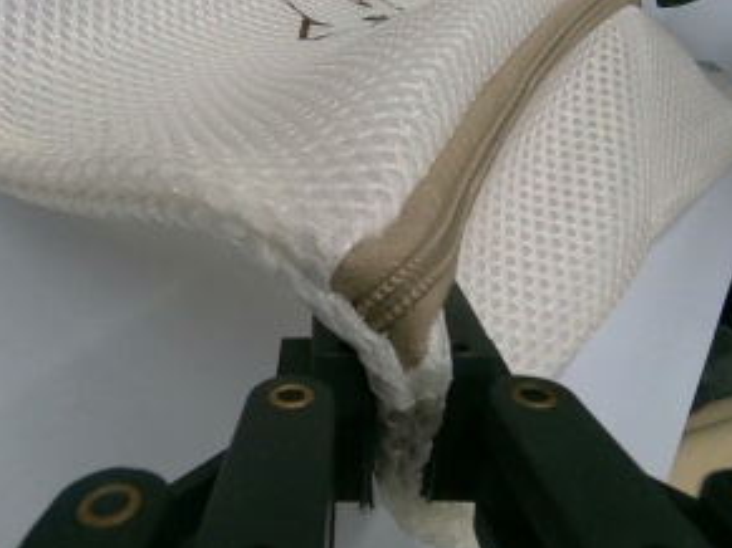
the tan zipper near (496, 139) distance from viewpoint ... 4.8in
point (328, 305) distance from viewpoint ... 3.0in
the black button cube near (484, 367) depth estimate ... can't see any black button cube
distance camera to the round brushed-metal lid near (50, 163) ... not found
